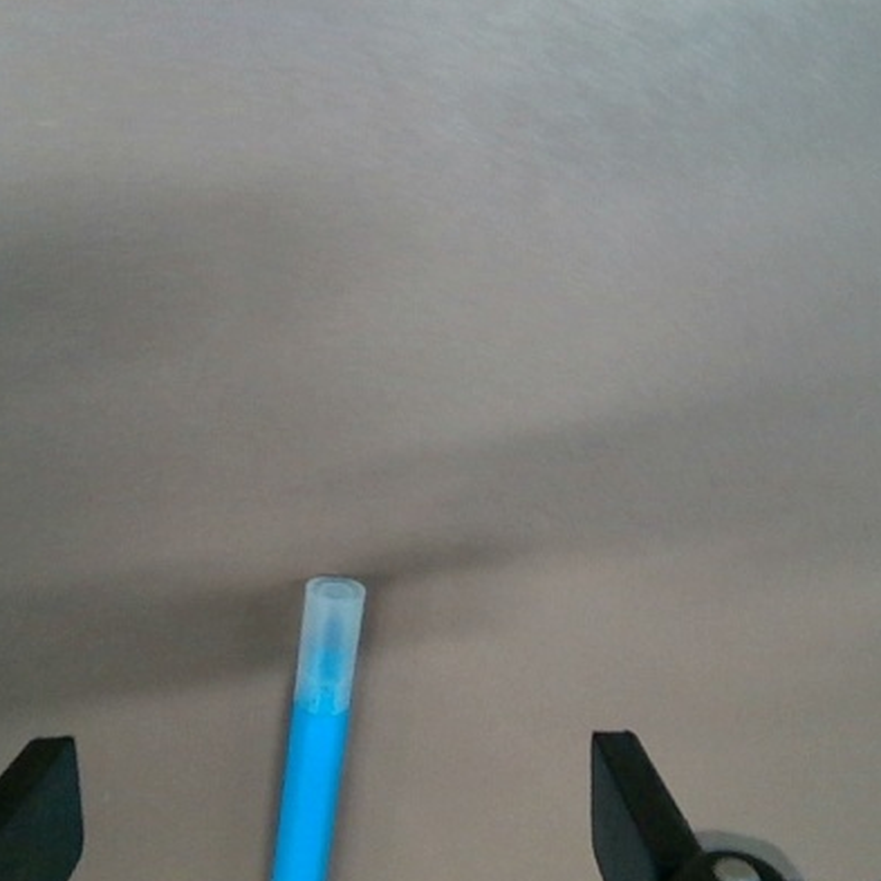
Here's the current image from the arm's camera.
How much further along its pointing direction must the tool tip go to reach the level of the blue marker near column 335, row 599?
0.062 m ahead.

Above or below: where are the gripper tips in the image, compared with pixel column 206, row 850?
The gripper tips appear above pixel column 206, row 850 in the image.

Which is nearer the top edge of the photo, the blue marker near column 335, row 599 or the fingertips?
The blue marker near column 335, row 599 is closer to the top edge than the fingertips.

